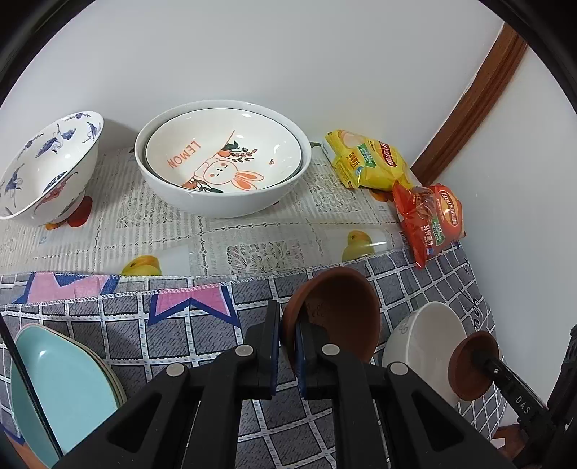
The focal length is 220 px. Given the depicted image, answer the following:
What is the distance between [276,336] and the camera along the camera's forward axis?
9.0cm

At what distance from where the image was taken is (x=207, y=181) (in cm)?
24.1

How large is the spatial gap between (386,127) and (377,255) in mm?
314

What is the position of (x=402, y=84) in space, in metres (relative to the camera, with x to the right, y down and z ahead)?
(0.228, -0.321, 0.292)

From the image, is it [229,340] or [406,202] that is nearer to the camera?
[229,340]

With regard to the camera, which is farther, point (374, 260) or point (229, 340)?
point (374, 260)

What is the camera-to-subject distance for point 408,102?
13.03 inches

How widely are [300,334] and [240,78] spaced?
0.323m

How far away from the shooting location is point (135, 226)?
0.199m

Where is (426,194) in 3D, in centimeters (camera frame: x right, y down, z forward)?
(21.5, -8.6, 27.9)

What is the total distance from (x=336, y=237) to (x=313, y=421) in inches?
8.01

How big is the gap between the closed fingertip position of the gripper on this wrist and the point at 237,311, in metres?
0.075

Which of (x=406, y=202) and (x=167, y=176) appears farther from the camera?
(x=406, y=202)

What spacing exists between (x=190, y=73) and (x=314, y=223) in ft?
0.879

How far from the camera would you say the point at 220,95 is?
252mm

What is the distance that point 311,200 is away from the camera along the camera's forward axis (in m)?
0.290

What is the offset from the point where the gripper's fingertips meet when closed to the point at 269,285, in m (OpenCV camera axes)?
(-0.015, -0.002, 0.079)

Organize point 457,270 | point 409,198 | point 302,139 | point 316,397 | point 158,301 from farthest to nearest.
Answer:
point 457,270, point 409,198, point 302,139, point 158,301, point 316,397

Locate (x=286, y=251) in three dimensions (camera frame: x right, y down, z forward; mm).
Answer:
(2, 1, 233)

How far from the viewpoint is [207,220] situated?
23.0cm

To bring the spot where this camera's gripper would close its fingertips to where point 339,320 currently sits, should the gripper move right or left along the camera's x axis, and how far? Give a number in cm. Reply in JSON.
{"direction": "right", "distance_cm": 3.7}

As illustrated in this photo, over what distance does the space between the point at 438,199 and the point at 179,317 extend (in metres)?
0.385

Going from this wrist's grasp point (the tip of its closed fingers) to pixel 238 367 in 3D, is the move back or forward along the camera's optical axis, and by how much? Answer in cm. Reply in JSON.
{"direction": "back", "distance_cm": 6.0}

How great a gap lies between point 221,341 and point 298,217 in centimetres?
16.9

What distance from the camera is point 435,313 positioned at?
19.6cm

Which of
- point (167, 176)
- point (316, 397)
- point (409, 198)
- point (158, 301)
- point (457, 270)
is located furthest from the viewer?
point (457, 270)

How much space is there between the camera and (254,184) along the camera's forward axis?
256 mm
